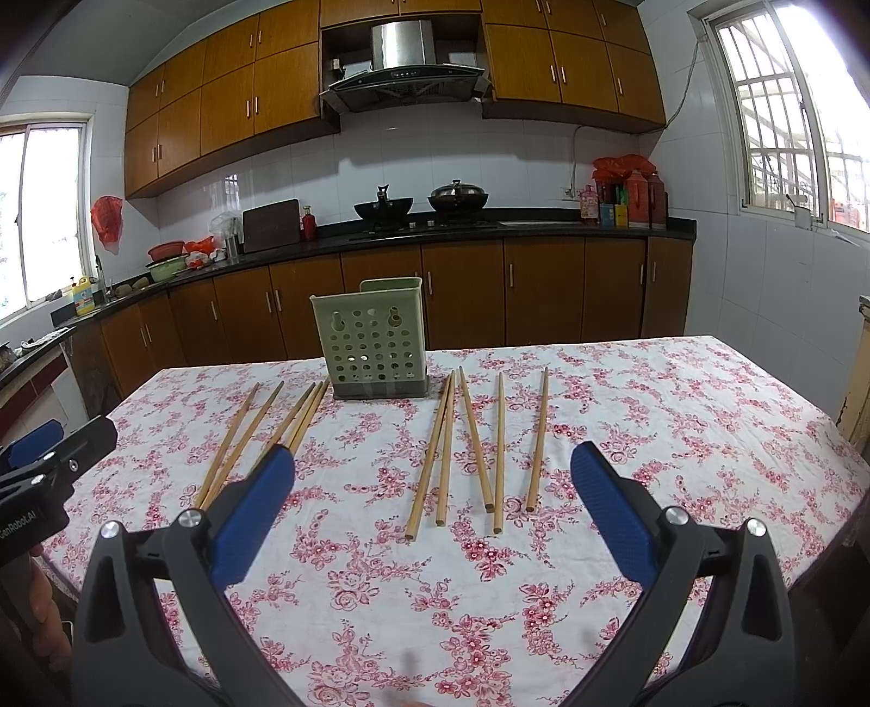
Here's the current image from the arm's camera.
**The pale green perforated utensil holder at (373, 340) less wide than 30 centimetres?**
Yes

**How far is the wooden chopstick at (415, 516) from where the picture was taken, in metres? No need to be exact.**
0.25 metres

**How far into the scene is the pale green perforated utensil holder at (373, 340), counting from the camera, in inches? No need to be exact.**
16 inches

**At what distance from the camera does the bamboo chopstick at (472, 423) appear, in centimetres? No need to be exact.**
37 centimetres

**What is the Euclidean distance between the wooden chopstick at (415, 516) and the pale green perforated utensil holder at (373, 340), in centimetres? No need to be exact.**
22 centimetres

